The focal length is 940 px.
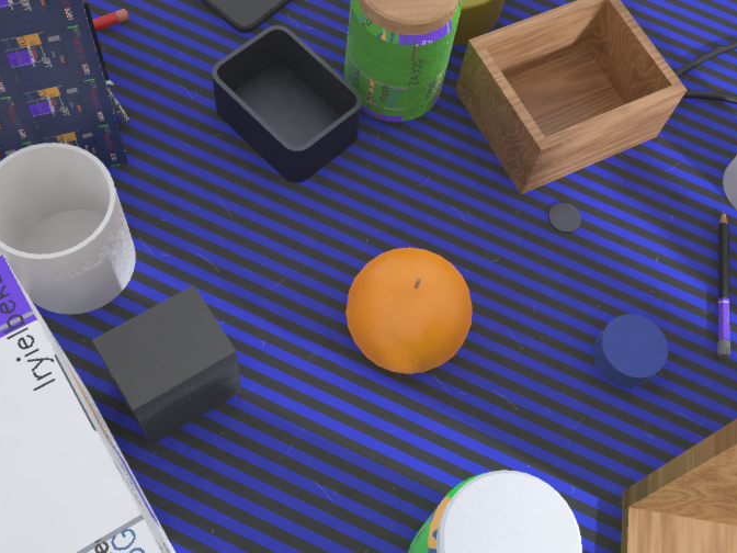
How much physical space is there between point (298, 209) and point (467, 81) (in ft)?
0.54

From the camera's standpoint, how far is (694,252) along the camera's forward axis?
69.7 cm

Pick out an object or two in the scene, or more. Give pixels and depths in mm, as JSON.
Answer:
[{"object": "bin", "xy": [566, 89], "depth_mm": 746}, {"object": "pencil", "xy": [724, 288], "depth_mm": 677}, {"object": "coin", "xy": [565, 217], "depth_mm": 698}, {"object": "tray", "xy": [286, 103], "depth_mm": 719}]

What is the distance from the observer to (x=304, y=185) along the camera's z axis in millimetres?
693

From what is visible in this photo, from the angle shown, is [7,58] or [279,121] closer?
[7,58]

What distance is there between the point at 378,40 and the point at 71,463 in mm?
367

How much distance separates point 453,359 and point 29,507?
13.06 inches

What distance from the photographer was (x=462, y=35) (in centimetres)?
74.9

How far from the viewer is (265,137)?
670 mm

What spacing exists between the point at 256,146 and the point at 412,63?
0.437 ft

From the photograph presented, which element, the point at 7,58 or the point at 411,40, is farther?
the point at 411,40

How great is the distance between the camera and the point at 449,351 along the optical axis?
0.60 meters

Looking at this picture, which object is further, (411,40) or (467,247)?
(467,247)

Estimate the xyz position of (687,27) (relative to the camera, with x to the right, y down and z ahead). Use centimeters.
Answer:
(27.0, -21.0, 78.7)

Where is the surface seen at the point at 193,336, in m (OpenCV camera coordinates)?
(-0.103, 0.035, 0.554)

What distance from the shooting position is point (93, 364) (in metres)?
0.62

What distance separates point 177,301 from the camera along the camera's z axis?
0.56 metres

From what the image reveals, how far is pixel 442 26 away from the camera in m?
0.64
